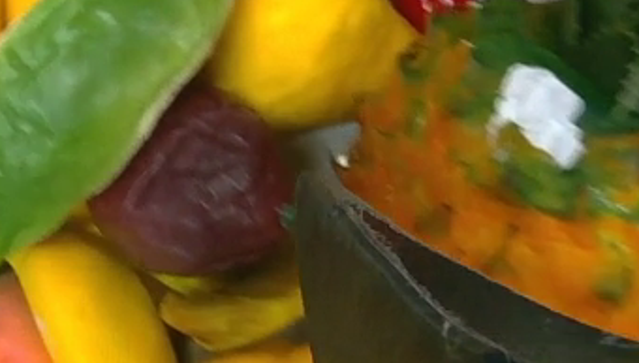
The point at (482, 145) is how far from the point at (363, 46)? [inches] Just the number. 2.4
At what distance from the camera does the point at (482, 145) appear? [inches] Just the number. 7.6
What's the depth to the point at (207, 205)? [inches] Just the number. 8.5
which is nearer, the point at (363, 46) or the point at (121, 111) point at (121, 111)
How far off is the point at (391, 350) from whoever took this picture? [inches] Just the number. 3.6
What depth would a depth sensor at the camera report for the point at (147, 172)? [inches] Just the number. 8.5
